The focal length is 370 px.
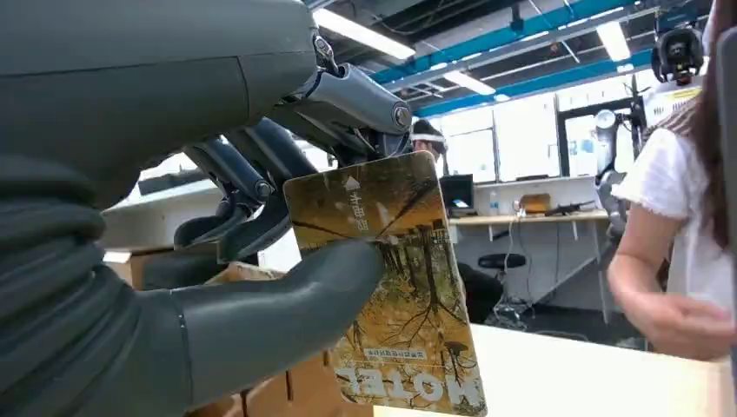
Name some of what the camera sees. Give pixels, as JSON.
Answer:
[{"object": "hotel card", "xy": [391, 278]}]

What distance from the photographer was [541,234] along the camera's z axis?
243.4cm

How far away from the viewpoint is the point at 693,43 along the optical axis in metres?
1.532

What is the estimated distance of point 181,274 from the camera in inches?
24.80

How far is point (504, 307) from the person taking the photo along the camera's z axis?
2.465 m

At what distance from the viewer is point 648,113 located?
1455mm

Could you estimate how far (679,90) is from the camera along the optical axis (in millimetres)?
1416

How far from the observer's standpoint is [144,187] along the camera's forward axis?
0.889 metres
